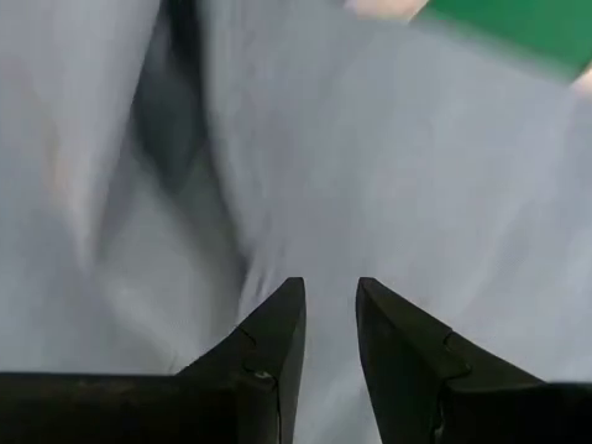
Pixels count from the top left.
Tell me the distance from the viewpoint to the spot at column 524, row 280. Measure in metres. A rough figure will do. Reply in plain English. From the viewpoint of this photo, the spot at column 524, row 280 is 0.23 metres away.
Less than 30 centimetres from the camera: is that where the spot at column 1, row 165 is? yes
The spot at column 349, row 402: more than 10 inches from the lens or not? no
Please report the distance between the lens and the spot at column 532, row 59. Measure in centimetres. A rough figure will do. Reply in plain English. The camera is separated from the spot at column 532, row 59 by 23 centimetres.
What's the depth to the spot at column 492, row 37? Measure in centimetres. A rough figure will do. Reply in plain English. Along the camera's viewing axis, the spot at column 492, row 37 is 23 centimetres out.
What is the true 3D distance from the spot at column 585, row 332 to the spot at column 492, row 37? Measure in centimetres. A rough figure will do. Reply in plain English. The distance from the spot at column 585, row 332 to the spot at column 492, row 37 is 18 centimetres.
